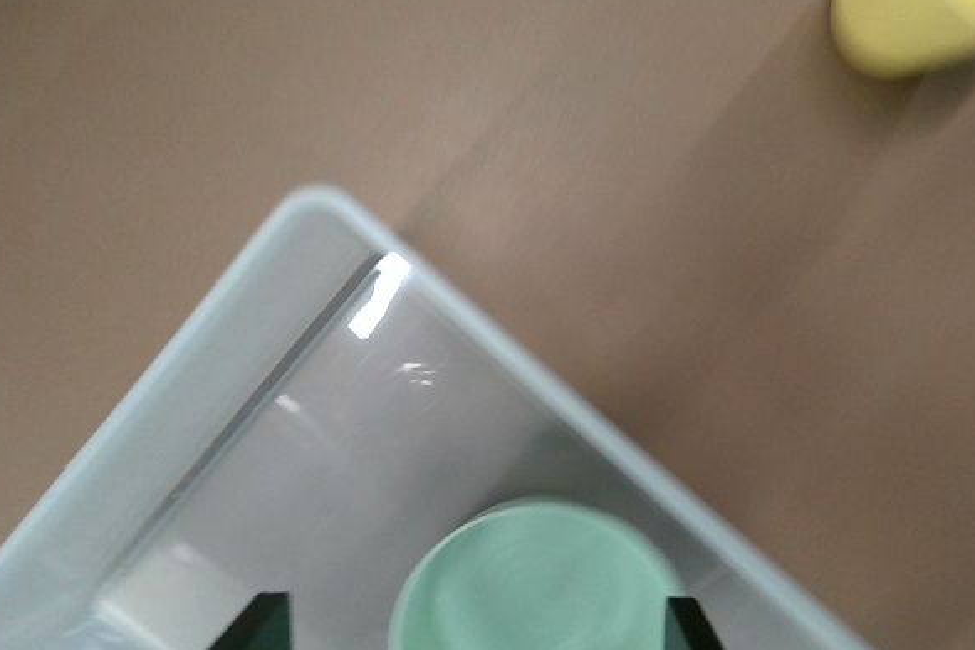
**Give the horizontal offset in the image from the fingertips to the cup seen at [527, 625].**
1.4 cm right

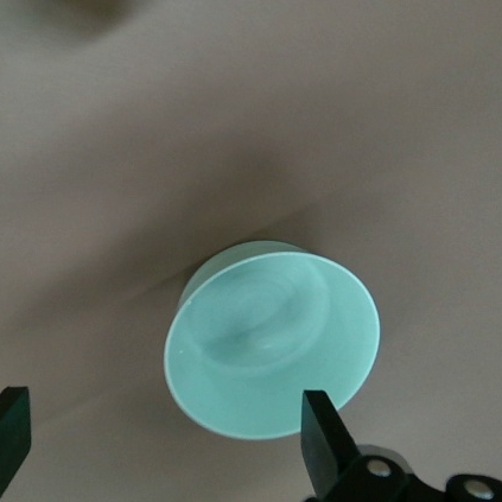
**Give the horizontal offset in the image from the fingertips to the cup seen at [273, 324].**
5.9 cm right

